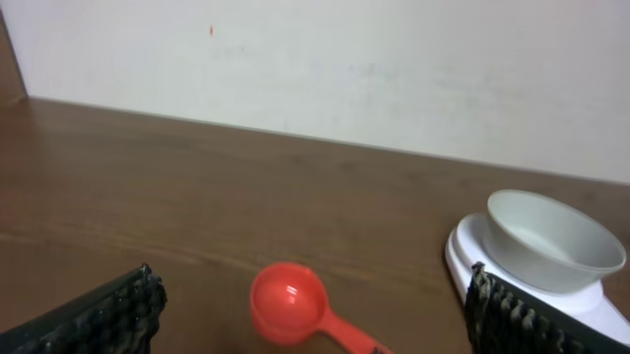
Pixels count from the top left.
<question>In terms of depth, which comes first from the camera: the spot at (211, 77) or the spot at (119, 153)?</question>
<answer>The spot at (119, 153).</answer>
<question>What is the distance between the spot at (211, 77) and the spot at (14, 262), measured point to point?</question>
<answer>401 mm.</answer>
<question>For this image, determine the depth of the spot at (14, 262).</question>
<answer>284 mm.</answer>
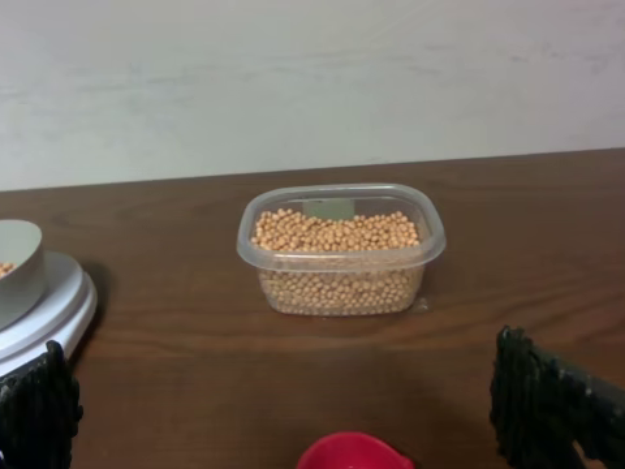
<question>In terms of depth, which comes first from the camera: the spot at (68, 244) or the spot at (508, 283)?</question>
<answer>The spot at (508, 283).</answer>
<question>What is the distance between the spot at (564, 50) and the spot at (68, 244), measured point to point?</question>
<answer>656 mm.</answer>
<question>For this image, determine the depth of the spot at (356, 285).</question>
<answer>324 mm.</answer>
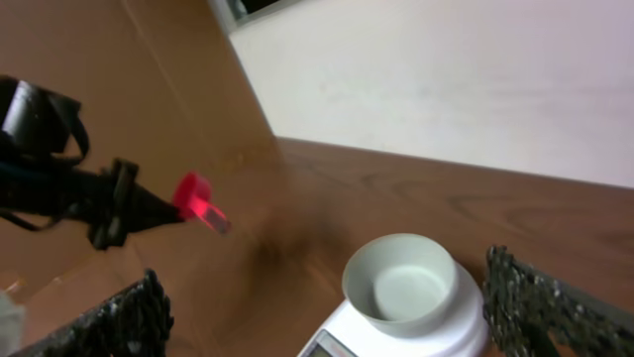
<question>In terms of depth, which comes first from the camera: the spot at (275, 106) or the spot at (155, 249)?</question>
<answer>The spot at (155, 249).</answer>
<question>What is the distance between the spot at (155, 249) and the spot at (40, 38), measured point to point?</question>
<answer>554 mm.</answer>
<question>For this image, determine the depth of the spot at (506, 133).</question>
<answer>514 mm.</answer>
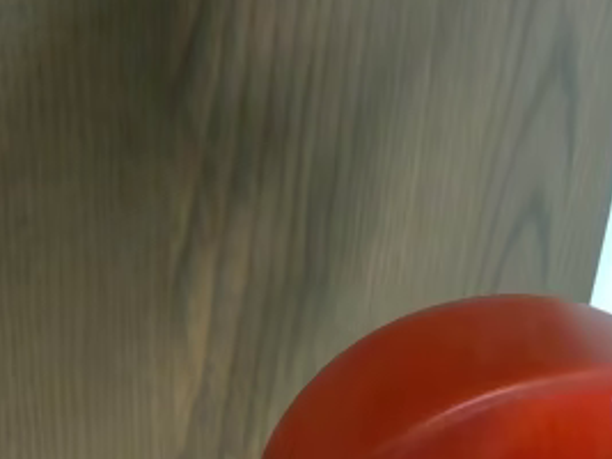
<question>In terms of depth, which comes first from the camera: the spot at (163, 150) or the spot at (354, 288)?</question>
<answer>The spot at (163, 150).</answer>
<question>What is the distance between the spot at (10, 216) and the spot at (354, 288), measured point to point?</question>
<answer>177 mm.</answer>
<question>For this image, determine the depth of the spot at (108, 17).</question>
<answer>241 mm.</answer>
